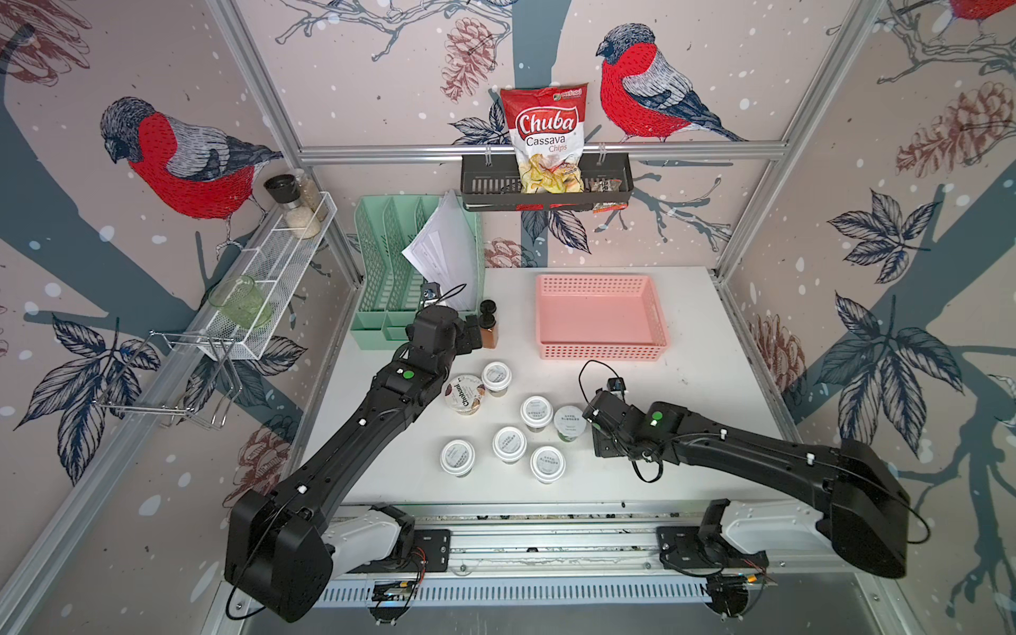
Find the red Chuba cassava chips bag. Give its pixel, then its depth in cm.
(547, 164), 86.9 cm
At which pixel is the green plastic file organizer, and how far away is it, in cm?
(387, 278), 123.2 cm
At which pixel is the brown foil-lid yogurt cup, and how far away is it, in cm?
(464, 394), 91.3 cm
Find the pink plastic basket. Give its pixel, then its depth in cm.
(583, 317), 113.5 cm
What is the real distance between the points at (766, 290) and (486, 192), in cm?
82.8
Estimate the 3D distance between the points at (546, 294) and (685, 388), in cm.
46.1
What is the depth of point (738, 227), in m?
1.136
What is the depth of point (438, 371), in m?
0.602
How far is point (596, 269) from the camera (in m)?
1.256
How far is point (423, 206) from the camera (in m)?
1.076
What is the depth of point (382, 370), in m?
0.586
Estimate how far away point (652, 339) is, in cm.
107.4
